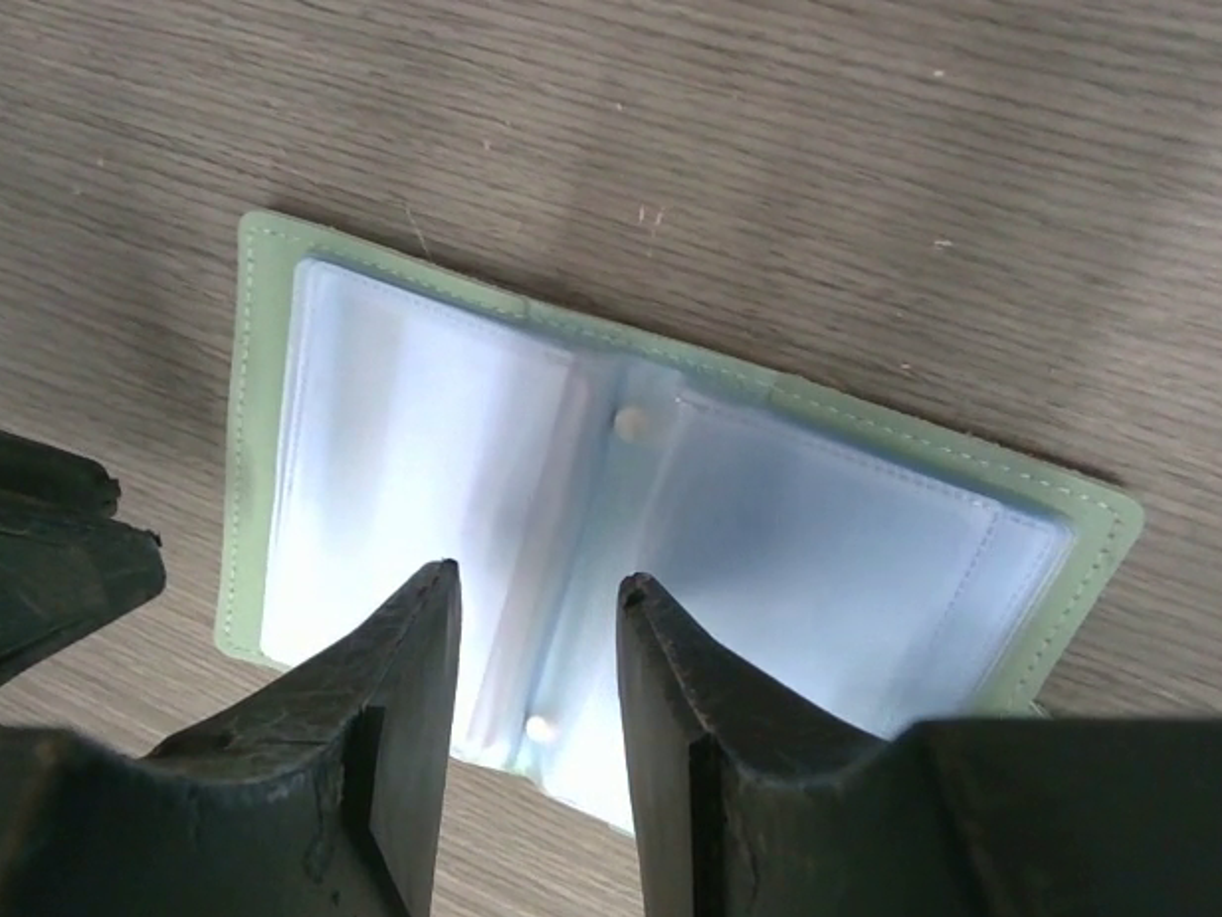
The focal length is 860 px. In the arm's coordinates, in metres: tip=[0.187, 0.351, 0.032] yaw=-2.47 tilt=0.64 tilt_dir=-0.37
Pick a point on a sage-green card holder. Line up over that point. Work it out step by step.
Sage-green card holder: at (478, 426)
Going straight down, the gripper lands at: (566, 553)
Offset right in the picture ≈ -0.016 m
Offset up in the picture ≈ 0.024 m
Picture right, in the arm's axes = (cos(yaw), sin(yaw)) = (cos(-2.47), sin(-2.47)) = (-0.783, -0.622)
Picture up, in the arm's axes = (-sin(yaw), cos(yaw)) = (0.622, -0.783)
Move = offset right * picture right + offset up * picture up = -0.016 * (-0.783, -0.622) + 0.024 * (0.622, -0.783) = (0.027, -0.009) m
New position = tip + move = (0.187, 0.351) + (0.027, -0.009) = (0.214, 0.342) m
Distance to move = sqrt(0.027^2 + (-0.009)^2) = 0.028 m
Lined up to begin with (within 0.02 m)? 0.028 >= 0.02, so no
